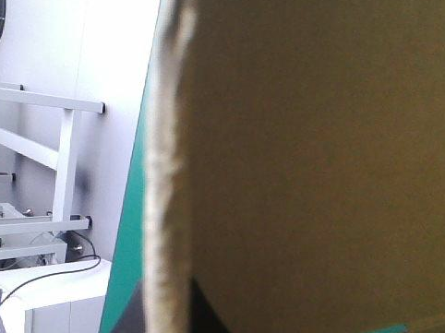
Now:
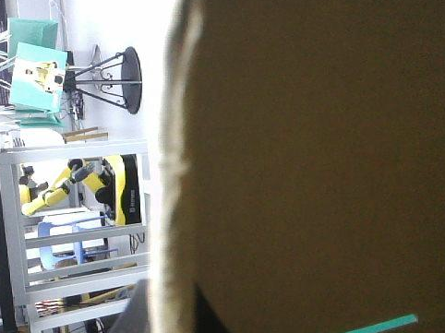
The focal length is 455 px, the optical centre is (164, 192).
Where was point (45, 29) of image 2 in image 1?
out of view
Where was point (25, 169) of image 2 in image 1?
out of view
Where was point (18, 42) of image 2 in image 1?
out of view
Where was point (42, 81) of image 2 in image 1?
out of view
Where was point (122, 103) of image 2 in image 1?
out of view
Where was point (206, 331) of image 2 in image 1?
on the gripper
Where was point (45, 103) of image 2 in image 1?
out of view
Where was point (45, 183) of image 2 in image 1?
out of view
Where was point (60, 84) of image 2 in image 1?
out of view
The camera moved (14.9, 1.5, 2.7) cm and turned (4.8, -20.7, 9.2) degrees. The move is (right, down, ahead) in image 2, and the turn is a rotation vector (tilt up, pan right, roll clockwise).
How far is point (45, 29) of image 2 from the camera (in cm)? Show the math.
Same point in image 1: out of view, so can't triangulate
Estimated depth ≈ 387.8 cm
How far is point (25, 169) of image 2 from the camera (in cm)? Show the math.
Same point in image 1: out of view, so can't triangulate
Estimated depth ≈ 517.7 cm
